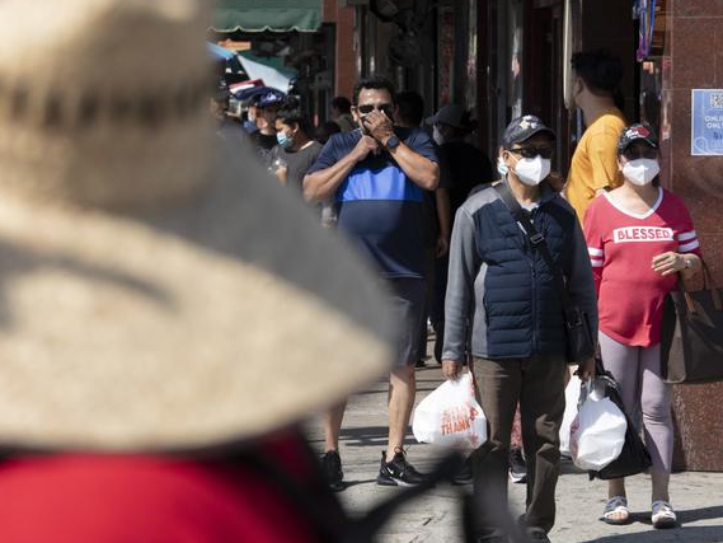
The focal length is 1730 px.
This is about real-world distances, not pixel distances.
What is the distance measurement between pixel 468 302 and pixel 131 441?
6.64 meters

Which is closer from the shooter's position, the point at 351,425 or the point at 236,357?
the point at 236,357

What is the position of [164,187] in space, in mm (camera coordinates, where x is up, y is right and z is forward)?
(74, -173, 1524)

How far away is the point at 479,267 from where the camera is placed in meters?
8.04

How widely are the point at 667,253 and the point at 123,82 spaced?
7058 millimetres

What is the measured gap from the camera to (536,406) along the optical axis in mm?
7914

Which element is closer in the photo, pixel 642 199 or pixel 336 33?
pixel 642 199

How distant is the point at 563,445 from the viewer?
26.4 ft

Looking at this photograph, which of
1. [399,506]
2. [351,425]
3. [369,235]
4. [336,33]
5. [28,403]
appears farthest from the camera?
[336,33]

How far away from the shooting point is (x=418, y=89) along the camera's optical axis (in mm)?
23228

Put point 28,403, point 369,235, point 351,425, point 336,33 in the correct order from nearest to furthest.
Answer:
point 28,403, point 369,235, point 351,425, point 336,33

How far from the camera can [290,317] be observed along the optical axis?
1.55 metres

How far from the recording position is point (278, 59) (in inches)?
1796

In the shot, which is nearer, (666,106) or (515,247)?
(515,247)

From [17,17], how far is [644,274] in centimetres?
714

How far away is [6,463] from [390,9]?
768 inches

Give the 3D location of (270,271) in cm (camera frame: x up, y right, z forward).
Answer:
(0, -8, 157)

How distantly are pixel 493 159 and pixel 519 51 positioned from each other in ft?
6.58

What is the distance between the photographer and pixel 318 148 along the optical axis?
12934 millimetres

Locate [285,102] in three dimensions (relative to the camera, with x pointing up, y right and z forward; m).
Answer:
(1.46, -0.66, 14.95)

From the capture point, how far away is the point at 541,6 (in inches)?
567

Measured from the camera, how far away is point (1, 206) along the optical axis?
1465 mm

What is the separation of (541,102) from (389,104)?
5.45 metres
